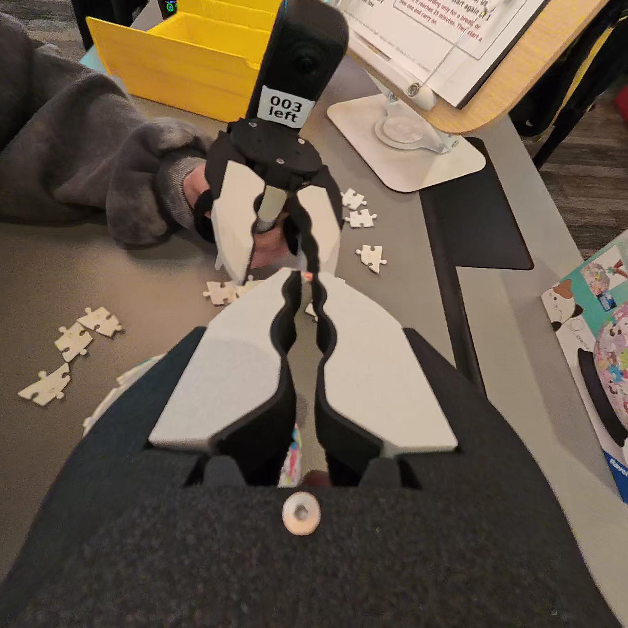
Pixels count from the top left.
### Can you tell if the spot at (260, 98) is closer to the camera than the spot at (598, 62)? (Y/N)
Y

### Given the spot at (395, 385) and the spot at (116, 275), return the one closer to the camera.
spot at (395, 385)

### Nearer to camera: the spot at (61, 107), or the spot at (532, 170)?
spot at (61, 107)

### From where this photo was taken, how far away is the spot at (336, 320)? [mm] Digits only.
97

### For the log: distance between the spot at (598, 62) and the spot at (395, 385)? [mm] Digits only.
928

